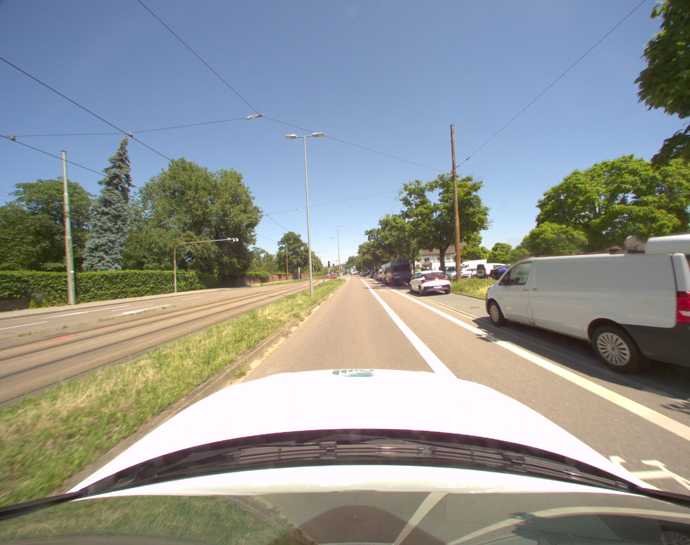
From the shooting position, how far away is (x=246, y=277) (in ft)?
160

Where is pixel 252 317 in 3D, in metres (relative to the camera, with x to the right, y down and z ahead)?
(-2.93, 1.42, 8.33)

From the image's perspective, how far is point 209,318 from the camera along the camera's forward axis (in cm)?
1053

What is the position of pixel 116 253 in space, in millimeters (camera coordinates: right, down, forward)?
(-20689, -1727, 23890)

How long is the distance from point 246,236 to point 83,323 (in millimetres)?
25526

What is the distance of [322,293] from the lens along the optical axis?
1756 cm

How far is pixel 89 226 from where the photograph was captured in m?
28.3

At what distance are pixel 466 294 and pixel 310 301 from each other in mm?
8180

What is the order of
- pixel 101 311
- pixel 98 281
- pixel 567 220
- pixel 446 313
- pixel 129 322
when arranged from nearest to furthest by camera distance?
pixel 446 313 < pixel 129 322 < pixel 101 311 < pixel 98 281 < pixel 567 220

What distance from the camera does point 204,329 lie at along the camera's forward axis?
27.3 feet

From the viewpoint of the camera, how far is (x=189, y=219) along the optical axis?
1295 inches

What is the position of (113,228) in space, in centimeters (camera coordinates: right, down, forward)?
(-2097, -393, 2396)

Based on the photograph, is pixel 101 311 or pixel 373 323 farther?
pixel 101 311

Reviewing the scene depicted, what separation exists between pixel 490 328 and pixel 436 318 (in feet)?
6.16

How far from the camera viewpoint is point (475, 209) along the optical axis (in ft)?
59.4

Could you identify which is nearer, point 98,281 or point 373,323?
point 373,323

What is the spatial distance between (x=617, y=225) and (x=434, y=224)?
2370cm

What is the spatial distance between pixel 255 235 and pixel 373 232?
29.5 metres

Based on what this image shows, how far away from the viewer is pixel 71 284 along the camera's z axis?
60.3 feet

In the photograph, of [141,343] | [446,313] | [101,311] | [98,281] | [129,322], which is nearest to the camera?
[141,343]

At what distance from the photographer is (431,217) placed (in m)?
20.6

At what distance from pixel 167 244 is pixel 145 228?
182 inches

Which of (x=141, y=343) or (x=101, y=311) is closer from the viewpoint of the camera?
(x=141, y=343)
